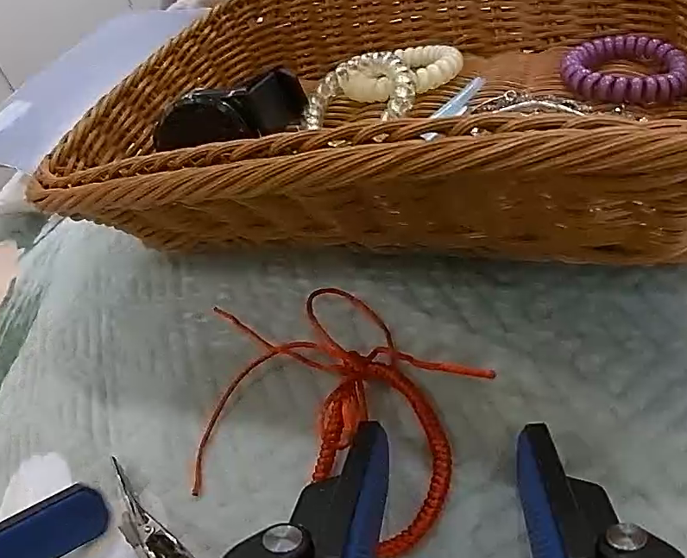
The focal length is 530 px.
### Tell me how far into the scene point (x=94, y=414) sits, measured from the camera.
About 7in.

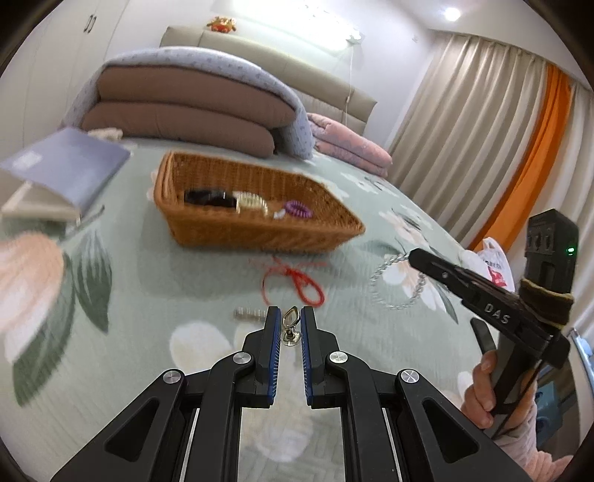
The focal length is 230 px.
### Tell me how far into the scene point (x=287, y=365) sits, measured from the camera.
About 7in.

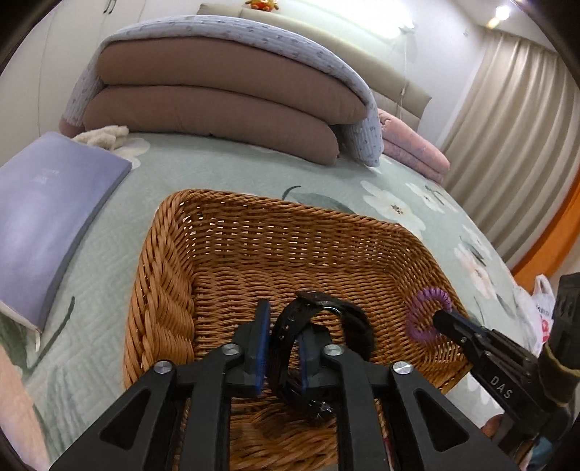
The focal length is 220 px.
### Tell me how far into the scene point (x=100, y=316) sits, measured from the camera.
About 5in.

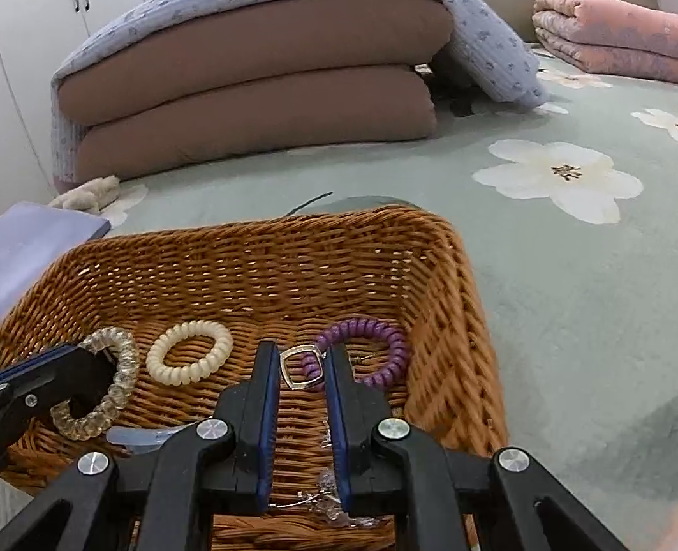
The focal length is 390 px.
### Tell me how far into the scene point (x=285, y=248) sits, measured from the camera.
About 9in.

